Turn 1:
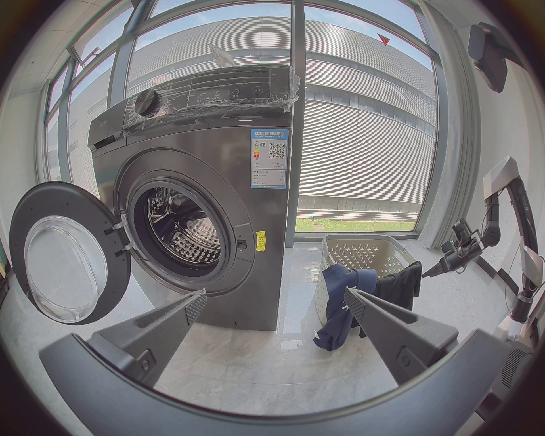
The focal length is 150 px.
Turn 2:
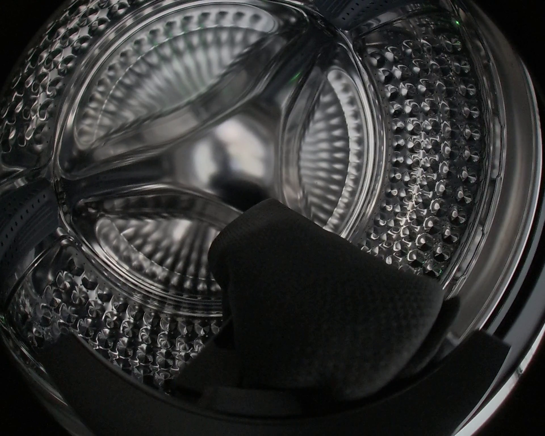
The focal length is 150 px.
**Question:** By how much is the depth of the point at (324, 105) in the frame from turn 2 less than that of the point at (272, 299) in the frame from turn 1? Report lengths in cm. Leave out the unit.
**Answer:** 27.1

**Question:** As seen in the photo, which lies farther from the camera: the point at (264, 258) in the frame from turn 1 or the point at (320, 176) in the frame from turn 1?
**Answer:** point at (320, 176) in the frame from turn 1

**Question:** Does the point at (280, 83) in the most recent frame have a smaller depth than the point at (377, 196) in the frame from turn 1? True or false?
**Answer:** True.

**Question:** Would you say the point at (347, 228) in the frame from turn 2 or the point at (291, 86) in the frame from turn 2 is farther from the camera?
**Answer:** point at (347, 228) in the frame from turn 2

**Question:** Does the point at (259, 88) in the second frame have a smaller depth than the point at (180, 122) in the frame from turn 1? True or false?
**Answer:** True.

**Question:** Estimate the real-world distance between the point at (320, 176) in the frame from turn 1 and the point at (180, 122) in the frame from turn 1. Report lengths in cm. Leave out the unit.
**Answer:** 97.8

